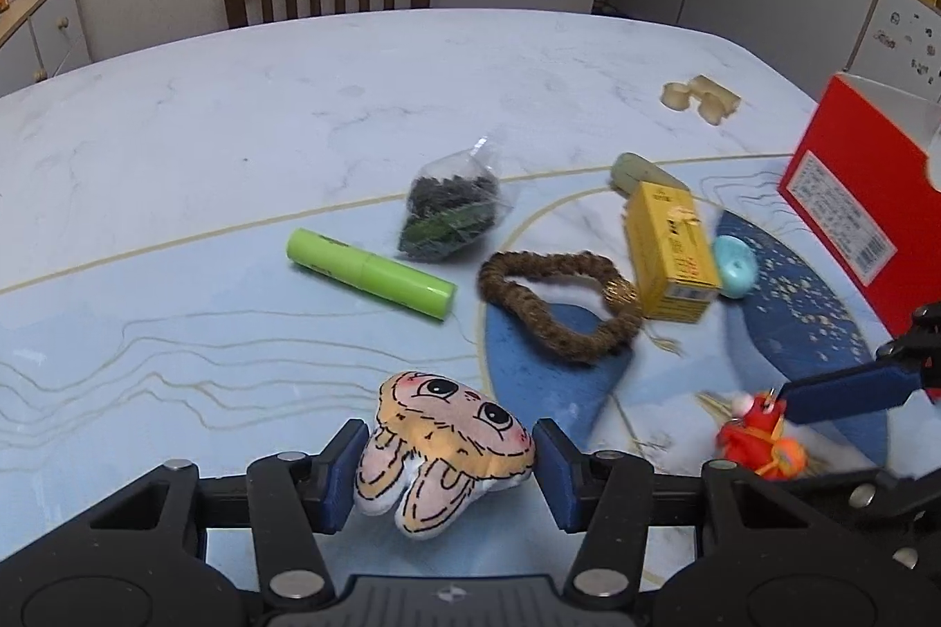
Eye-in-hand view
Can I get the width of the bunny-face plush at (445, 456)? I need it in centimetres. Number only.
4.2
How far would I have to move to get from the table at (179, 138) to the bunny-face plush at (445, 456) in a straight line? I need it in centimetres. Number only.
30.1
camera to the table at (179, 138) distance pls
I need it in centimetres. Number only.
30.8
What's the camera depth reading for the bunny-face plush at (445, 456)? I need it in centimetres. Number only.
12.7
